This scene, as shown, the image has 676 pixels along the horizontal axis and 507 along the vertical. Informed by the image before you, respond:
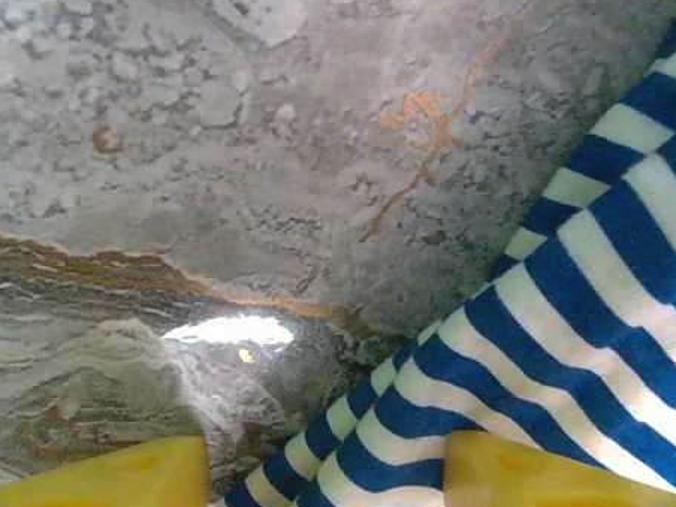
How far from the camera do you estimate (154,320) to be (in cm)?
7.7

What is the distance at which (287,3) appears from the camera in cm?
6.3

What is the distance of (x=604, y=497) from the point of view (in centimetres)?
7.0

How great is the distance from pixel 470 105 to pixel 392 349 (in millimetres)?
38

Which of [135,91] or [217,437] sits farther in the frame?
[217,437]

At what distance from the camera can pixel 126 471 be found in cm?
7.4

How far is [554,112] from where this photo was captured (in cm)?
7.9

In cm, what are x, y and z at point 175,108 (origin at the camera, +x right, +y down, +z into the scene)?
(-1.8, -1.6, 6.5)

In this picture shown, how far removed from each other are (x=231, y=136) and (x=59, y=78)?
0.063 ft

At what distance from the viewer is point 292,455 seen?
0.091 metres

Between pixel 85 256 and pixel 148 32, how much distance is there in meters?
0.028

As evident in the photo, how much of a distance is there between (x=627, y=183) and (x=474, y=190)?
1.9 centimetres

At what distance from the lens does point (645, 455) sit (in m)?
0.085

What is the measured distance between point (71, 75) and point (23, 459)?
2.20 inches

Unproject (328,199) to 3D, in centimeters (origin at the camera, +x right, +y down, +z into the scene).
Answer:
(-0.1, -0.7, 7.6)

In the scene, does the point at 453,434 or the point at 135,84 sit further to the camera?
the point at 453,434

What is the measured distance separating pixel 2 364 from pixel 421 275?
0.058 m

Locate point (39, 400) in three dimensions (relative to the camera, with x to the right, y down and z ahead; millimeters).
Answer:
(-41, 20, 78)

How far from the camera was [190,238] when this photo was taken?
0.240 ft

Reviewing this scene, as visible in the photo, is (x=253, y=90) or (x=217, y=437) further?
(x=217, y=437)

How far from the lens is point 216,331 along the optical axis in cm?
8.1
